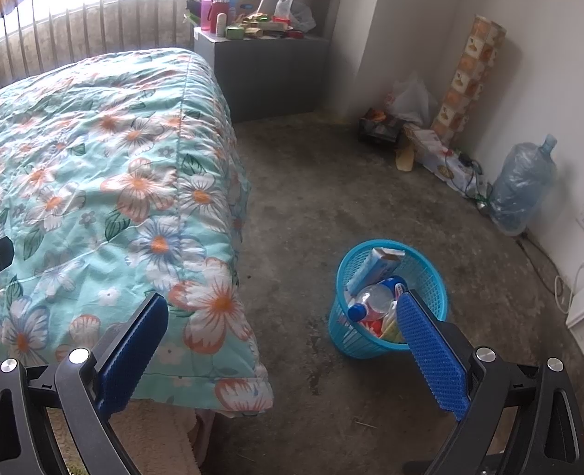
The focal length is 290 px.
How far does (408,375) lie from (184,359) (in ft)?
2.299

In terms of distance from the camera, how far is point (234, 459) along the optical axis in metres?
0.482

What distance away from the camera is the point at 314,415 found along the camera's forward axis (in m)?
0.576

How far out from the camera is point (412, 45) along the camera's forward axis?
1.132 metres

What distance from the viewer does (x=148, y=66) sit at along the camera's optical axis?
39.0cm

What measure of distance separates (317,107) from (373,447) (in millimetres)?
1530

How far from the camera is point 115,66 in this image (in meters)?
0.378

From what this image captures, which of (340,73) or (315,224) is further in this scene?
(340,73)

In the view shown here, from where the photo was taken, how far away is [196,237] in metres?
0.210

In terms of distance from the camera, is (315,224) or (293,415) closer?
(293,415)

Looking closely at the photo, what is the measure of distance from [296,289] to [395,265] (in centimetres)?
28.2

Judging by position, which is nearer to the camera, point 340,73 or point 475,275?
point 475,275

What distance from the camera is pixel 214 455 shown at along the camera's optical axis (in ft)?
1.573

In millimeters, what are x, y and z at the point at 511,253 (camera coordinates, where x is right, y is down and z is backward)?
(1015, 91, -1038)

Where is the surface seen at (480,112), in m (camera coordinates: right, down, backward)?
(1.037, -0.653, -1.199)

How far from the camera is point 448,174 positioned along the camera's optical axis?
1192 millimetres

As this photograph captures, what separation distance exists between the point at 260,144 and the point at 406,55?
2.981ft

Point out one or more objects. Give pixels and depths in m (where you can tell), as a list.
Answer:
- patterned roll (470,71): 0.962 m
- blue plastic wastebasket (369,339): 0.509 m
- grey cabinet (271,71): 1.106 m
- plastic bottle (371,300): 0.574 m
- blue carton (373,268): 0.609 m
- large water jug (524,186)
